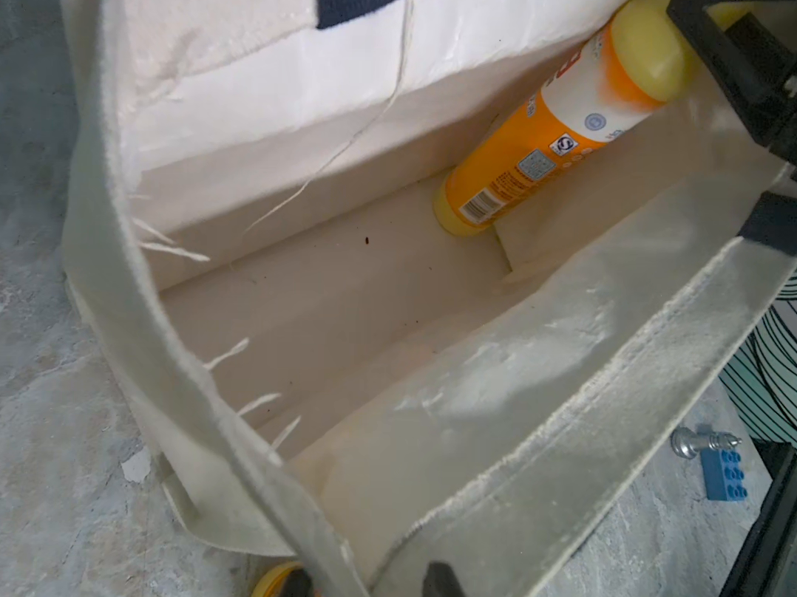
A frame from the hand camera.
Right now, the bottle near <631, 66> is 25.7cm from the gripper tips.
